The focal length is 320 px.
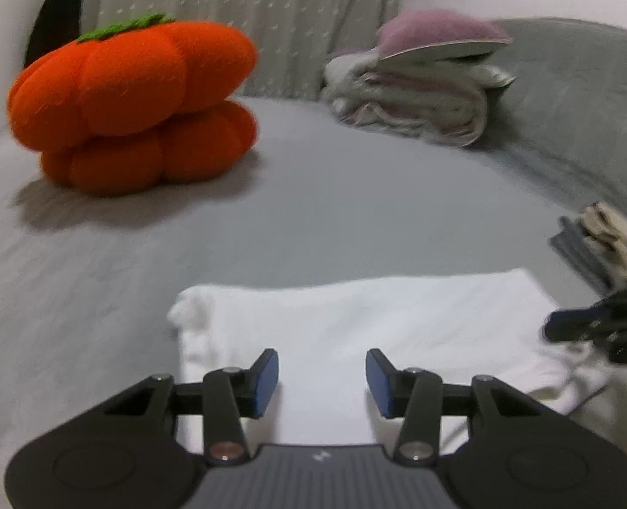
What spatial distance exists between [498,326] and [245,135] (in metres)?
0.448

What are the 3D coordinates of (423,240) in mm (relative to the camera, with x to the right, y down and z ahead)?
(132, -19, 377)

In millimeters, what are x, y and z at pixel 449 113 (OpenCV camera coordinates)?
(446, -480, 946)

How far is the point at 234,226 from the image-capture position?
33.8cm

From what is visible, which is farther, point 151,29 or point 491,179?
point 491,179

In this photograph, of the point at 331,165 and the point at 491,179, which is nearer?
the point at 331,165

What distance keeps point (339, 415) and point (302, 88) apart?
2.391 m

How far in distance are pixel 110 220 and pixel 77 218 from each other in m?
0.051

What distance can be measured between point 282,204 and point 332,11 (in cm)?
221.8

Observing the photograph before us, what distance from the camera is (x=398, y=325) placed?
0.229 meters

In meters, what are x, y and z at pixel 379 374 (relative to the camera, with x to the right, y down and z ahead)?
(0.025, 0.046, 0.117)

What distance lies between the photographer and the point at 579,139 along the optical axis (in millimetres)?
659

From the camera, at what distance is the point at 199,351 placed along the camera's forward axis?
18.7 centimetres

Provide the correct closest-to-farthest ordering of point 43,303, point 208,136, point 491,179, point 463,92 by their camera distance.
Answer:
point 43,303 → point 208,136 → point 491,179 → point 463,92

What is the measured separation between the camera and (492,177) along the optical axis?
730 mm

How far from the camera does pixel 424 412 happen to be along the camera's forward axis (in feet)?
0.238

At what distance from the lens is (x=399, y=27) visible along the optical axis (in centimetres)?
80.3

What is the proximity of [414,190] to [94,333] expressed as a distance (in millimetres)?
498

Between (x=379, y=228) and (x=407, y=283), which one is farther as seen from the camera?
(x=379, y=228)

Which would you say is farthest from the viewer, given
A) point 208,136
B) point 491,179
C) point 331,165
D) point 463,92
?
point 463,92

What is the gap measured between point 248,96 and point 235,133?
1962 millimetres

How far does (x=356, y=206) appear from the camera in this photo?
16.81 inches

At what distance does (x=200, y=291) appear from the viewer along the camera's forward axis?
22.0 cm
